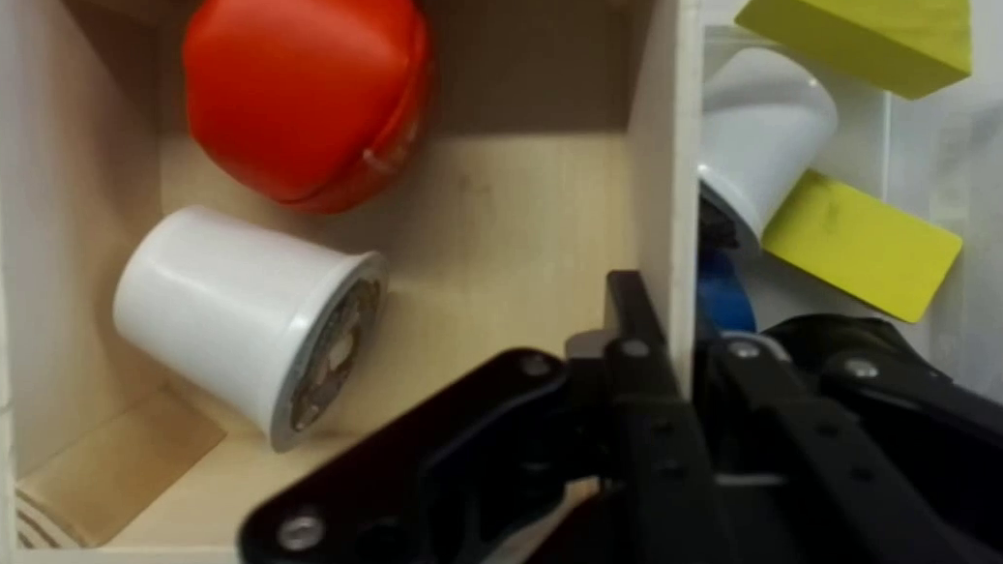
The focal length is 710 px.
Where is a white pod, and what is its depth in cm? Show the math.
Location: (217, 309)
Endpoints: (192, 382), (299, 239)
Size in pixels = √((299 − 192)² + (382 − 239)²) = 179 px
Actual size ≈ 3.8 cm
Depth = focal length × actual size / size in pixels = 710 × 3.8 / 179 = 15.1 cm
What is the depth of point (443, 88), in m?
0.19
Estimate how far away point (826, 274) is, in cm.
22.4
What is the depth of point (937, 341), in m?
0.24
